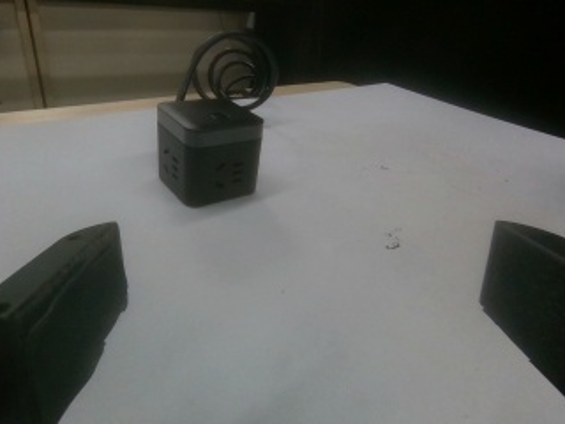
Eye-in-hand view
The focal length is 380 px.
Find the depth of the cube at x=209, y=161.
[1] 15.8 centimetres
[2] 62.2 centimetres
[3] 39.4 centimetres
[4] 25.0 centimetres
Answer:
[4] 25.0 centimetres
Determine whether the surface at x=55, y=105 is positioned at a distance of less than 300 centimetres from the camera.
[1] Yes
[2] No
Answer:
[1] Yes
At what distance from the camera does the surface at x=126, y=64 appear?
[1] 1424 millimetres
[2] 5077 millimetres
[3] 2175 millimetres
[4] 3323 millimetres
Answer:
[1] 1424 millimetres
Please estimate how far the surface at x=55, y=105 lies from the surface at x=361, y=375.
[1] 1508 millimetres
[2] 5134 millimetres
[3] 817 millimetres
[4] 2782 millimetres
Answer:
[1] 1508 millimetres
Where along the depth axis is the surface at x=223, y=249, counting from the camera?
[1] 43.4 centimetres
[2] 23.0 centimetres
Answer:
[2] 23.0 centimetres
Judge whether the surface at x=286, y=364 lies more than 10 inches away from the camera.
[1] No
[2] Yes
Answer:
[1] No
